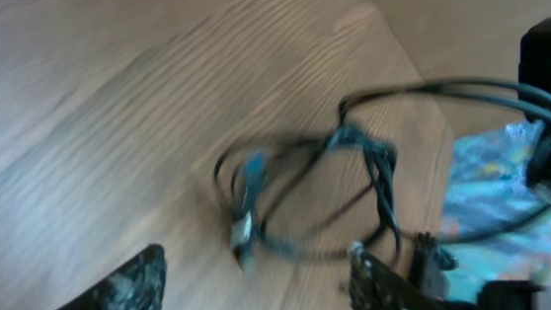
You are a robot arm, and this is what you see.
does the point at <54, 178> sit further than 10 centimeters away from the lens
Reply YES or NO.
YES

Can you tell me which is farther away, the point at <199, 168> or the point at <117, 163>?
point at <199, 168>

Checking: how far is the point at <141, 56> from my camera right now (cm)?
31.8

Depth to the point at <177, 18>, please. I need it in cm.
36.1

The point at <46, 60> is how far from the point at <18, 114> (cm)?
5.3

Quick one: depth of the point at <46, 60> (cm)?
25.8

